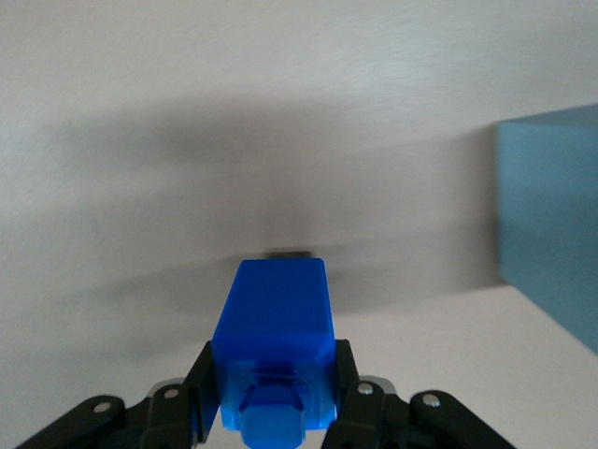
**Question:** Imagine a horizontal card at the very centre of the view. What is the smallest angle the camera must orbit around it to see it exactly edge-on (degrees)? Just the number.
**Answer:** 74

